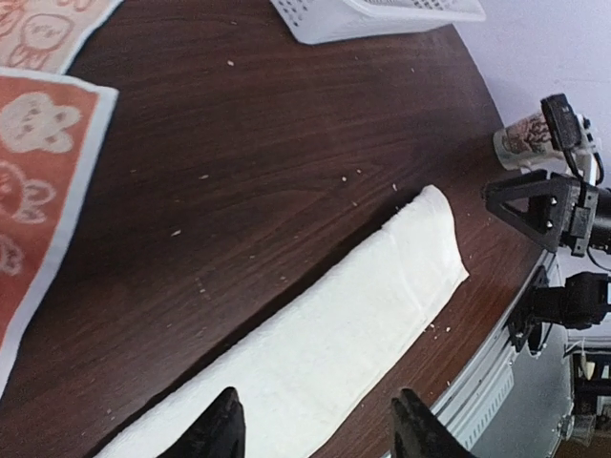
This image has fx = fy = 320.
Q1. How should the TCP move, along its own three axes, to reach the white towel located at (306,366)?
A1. Left 0.8 cm, down 10.8 cm, forward 11.7 cm.

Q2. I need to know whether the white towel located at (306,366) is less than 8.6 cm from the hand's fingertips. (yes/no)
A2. No.

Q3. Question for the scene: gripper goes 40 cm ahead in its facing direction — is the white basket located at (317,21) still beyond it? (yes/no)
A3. No.

